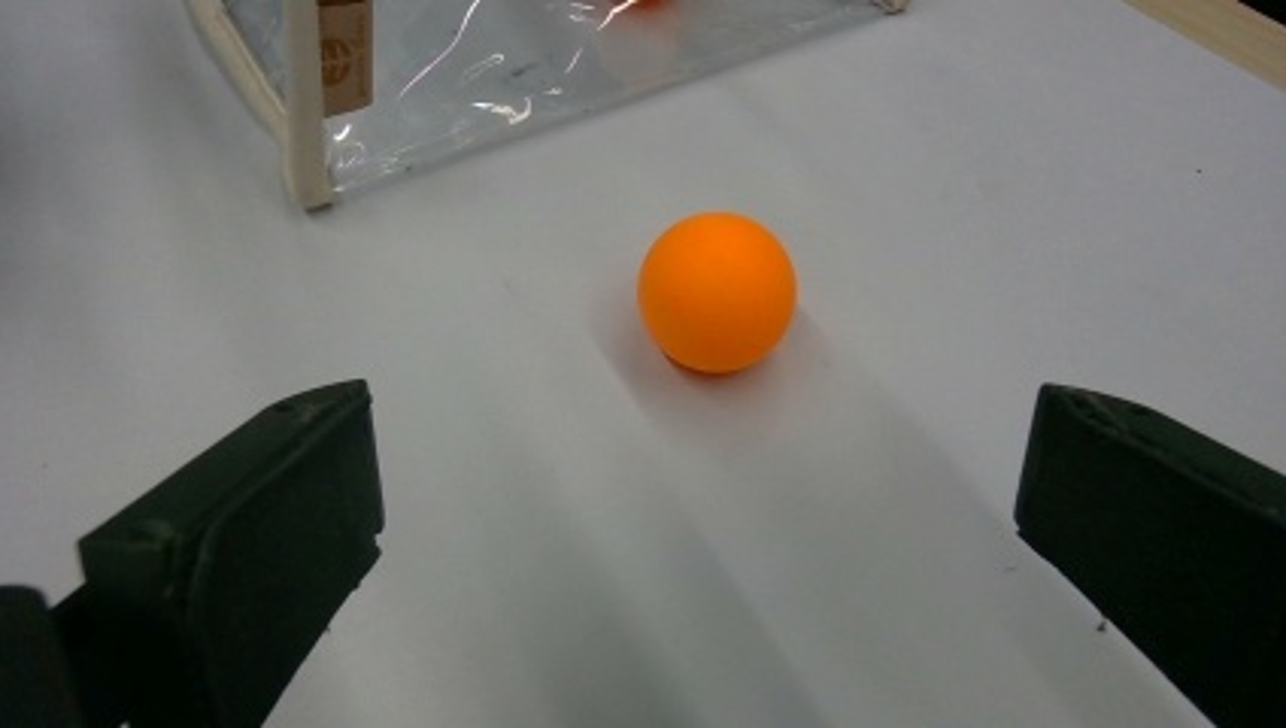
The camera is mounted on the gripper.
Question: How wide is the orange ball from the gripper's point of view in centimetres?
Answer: 3.8

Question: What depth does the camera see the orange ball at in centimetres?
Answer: 15.3

